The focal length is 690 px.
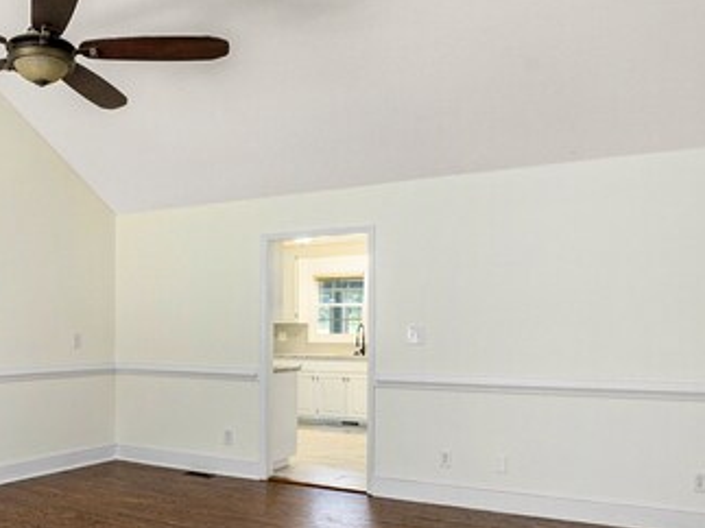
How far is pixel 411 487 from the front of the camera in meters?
4.89

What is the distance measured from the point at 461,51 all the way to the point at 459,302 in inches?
66.2

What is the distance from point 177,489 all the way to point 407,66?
3371 mm

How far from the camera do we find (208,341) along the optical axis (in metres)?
5.77

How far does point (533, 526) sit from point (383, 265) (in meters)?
2.01

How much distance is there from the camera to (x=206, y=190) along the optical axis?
567 centimetres

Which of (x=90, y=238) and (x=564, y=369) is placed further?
(x=90, y=238)

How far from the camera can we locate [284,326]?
9.34m

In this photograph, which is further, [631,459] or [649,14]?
[631,459]

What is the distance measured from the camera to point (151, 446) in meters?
5.90

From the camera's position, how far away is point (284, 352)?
925 centimetres

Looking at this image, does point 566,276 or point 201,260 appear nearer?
point 566,276

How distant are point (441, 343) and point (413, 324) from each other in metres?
0.25

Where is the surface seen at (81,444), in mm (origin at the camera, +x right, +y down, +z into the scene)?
(-2378, 1581, 5678)

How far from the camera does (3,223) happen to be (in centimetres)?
507

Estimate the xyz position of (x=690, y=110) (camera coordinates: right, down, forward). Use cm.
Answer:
(182, -82, 414)

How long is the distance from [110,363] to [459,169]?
3.53 m

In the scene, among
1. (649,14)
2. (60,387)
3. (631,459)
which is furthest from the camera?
(60,387)

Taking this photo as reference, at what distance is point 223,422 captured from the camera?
5637 millimetres

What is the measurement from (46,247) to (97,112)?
1.26 metres

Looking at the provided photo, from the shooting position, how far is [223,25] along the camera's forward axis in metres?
4.07

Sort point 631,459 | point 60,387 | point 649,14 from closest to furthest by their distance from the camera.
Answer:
1. point 649,14
2. point 631,459
3. point 60,387

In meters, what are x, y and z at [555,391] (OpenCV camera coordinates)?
(1.27, 0.83, 4.57)
